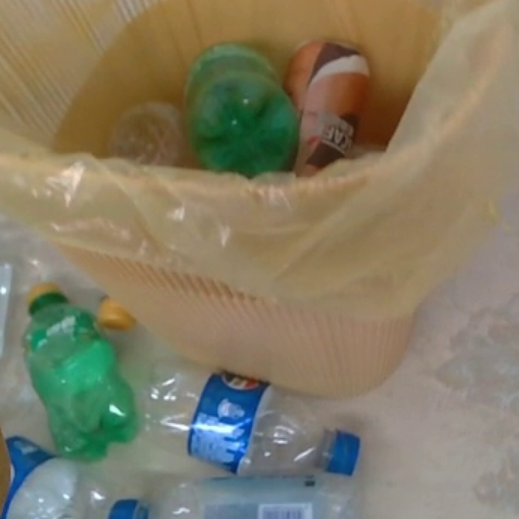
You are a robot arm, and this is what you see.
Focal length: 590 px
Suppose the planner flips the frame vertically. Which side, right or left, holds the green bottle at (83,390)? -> Left.
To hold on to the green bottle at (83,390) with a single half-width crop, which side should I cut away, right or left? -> Right.
